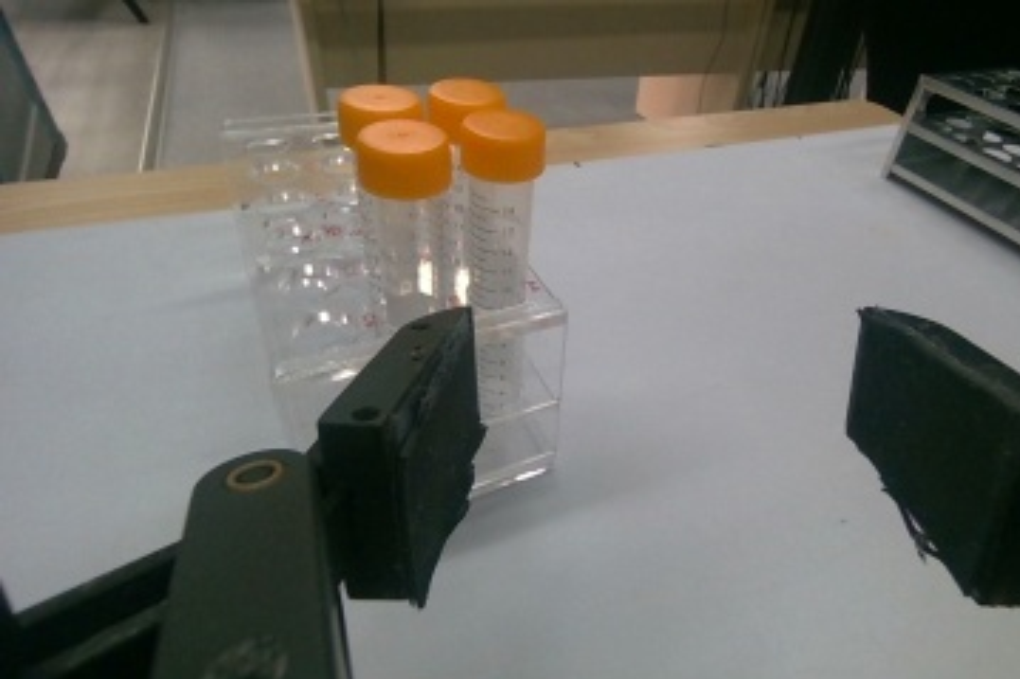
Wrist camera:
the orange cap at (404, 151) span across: 0.8 in
